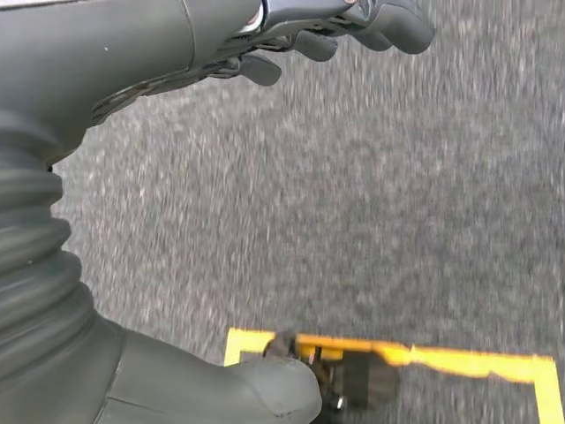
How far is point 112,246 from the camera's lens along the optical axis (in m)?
0.644

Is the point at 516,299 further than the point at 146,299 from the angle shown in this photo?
No

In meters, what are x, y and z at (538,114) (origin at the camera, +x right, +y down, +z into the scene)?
(0.273, -0.104, 0.383)

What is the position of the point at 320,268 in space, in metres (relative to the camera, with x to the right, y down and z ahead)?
(0.047, 0.070, 0.467)

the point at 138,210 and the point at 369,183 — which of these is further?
the point at 138,210

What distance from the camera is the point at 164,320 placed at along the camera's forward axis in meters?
0.564

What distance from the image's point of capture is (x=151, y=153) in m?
0.648

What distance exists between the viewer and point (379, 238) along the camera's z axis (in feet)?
1.440

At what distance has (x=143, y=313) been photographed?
23.04 inches

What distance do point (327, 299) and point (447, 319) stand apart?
136mm

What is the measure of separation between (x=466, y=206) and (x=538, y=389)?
0.189 meters

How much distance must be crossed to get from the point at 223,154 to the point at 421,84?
29.2 cm

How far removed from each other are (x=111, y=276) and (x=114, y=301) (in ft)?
0.136

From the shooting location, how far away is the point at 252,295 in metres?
0.505

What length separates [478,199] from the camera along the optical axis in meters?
0.395

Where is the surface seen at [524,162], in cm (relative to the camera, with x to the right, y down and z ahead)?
(25.5, -5.3, 38.0)

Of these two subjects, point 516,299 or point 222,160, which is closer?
point 516,299

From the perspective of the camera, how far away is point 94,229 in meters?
0.672

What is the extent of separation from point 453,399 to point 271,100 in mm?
441

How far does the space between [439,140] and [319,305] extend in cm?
23.9

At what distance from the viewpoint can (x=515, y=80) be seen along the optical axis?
0.402 meters
